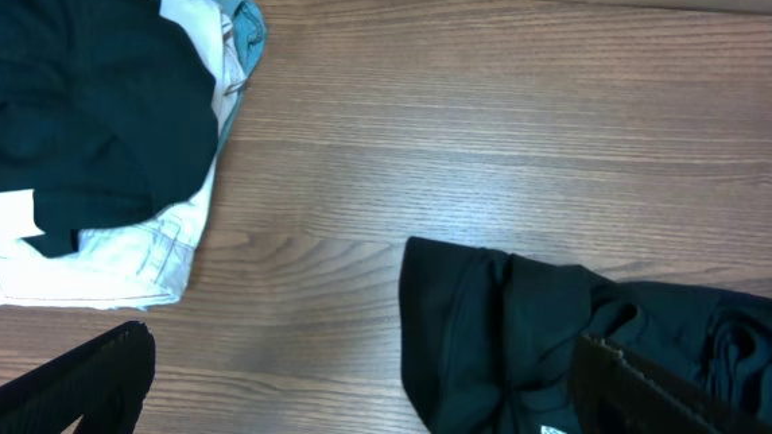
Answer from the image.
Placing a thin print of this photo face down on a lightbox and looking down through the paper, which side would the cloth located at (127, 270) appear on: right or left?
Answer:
Right.
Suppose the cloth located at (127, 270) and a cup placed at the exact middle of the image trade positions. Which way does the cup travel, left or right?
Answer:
Left.
